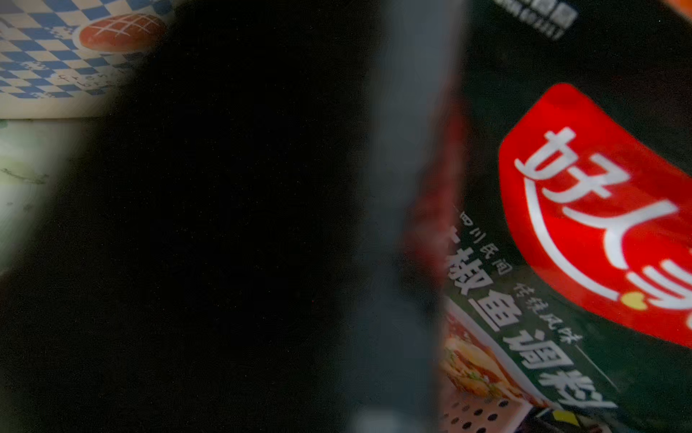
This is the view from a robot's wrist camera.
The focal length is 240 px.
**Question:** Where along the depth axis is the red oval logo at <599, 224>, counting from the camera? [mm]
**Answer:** 83 mm

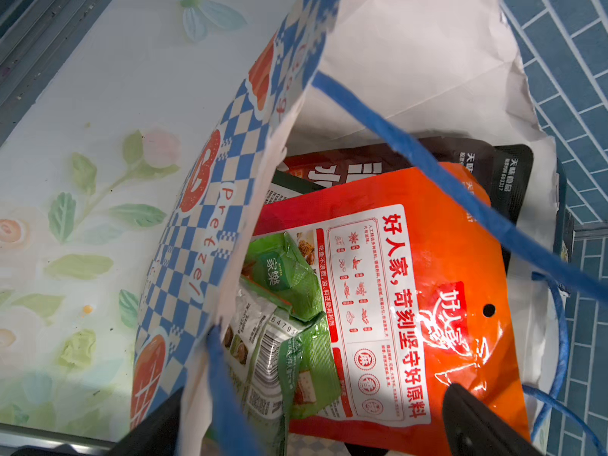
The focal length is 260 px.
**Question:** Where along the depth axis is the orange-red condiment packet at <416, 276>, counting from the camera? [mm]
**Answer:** 147 mm

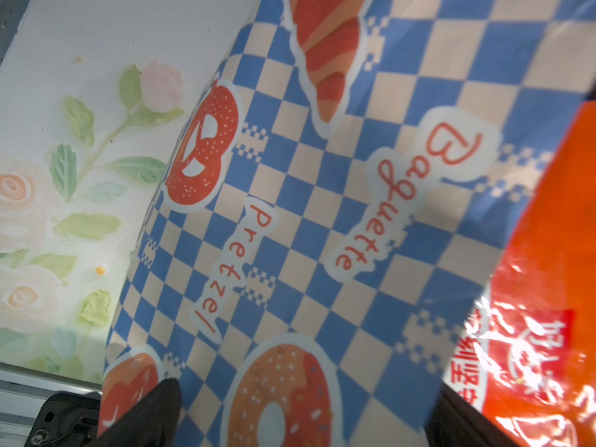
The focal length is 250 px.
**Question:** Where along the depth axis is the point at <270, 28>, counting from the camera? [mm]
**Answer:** 96 mm

